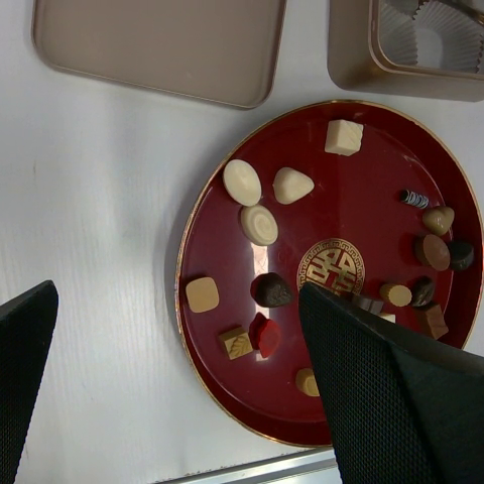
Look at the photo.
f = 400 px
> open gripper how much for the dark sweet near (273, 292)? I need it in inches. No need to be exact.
1 inch
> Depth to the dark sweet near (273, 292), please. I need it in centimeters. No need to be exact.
33 centimeters
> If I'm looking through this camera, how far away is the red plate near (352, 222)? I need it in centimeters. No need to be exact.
36 centimeters
